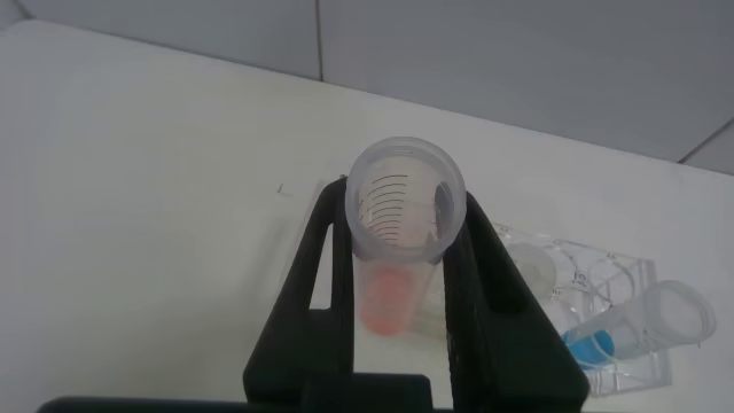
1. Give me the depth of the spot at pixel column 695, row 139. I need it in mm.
around 366 millimeters
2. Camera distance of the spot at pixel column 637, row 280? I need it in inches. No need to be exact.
around 13 inches
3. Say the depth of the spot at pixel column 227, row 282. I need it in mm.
around 297 millimeters
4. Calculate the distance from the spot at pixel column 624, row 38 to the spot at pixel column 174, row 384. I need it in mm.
around 443 millimeters
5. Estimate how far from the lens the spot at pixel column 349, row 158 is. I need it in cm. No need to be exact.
around 37 centimeters
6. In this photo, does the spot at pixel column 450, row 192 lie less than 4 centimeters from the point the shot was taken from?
nope
